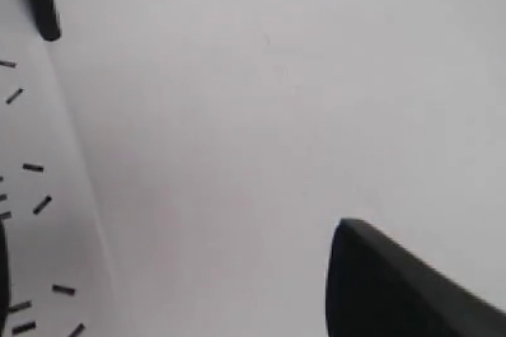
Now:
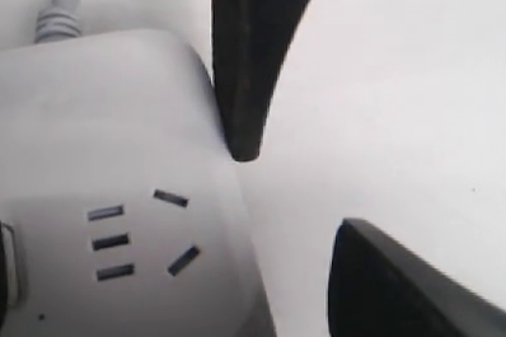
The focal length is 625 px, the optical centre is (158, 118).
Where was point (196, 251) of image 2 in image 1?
[21, 89]
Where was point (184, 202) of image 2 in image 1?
[14, 65]
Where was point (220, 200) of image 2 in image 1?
[34, 60]
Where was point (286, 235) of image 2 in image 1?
[95, 90]
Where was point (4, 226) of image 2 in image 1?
out of view
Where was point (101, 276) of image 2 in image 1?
out of view
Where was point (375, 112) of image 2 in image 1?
[151, 12]
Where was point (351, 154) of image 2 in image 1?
[135, 38]
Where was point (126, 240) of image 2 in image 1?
out of view
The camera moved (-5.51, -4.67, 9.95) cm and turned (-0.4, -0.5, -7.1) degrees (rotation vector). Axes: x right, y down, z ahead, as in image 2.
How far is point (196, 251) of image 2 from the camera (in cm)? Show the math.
In image 1: (21, 89)
Lens distortion: small
Corrected for the turn = (21, 89) rotated by (0.4, 0.5, 7.1) degrees = (32, 68)
Disparity in y = 68 - 251 = -183 px
Pixels from centre = 68 - 118 = -50 px
Depth = (focal length · move down - pixels from centre · move ahead) / disparity = (625 · (-4.67) - (-50) · 9.95) / (-183) = (-2918.75 - (-497.5)) / (-183) = -2421.25 / (-183) = 13.2 cm
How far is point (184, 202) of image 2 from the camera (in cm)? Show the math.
In image 1: (14, 65)
Lens distortion: small
Corrected for the turn = (14, 65) rotated by (0.4, 0.5, 7.1) degrees = (28, 44)
Disparity in y = 44 - 202 = -158 px
Pixels from centre = 44 - 118 = -74 px
Depth = (focal length · move down - pixels from centre · move ahead) / disparity = (625 · (-4.67) - (-74) · 9.95) / (-158) = (-2918.75 - (-736.3)) / (-158) = -2182.45 / (-158) = 13.8 cm
